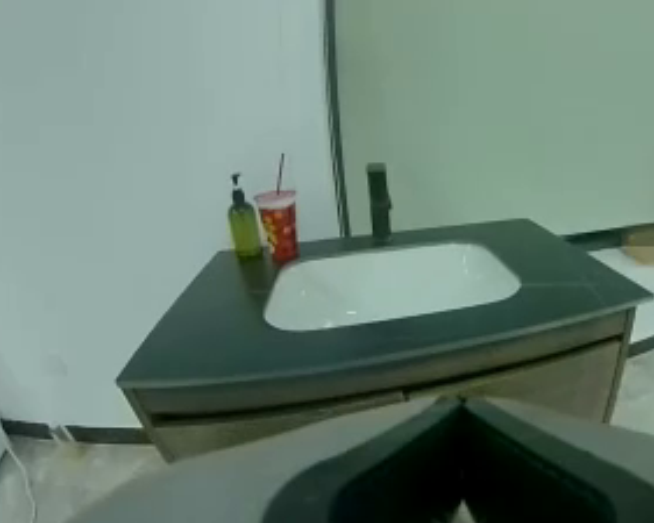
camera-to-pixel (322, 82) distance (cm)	79.8
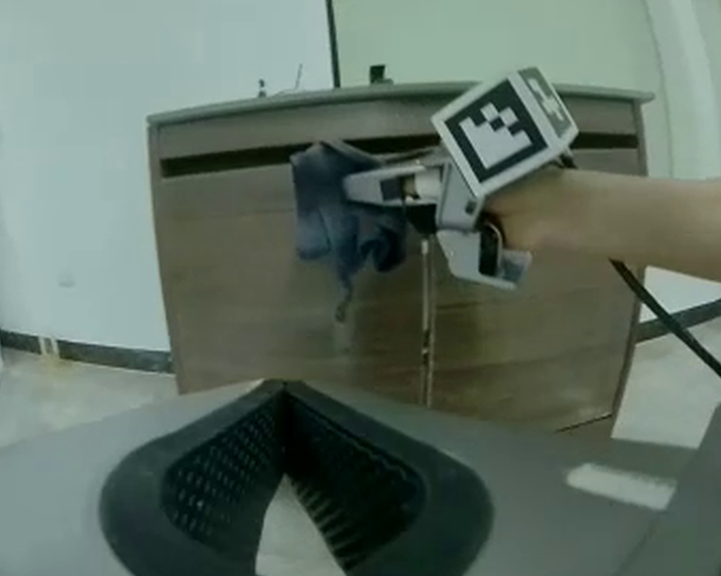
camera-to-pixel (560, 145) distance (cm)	18.8
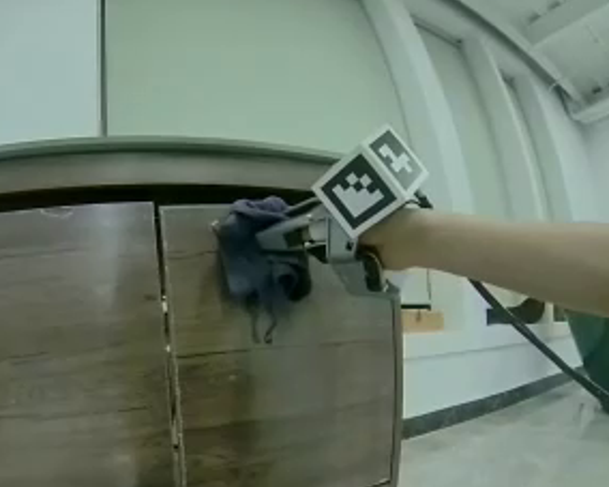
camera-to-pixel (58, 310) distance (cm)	29.6
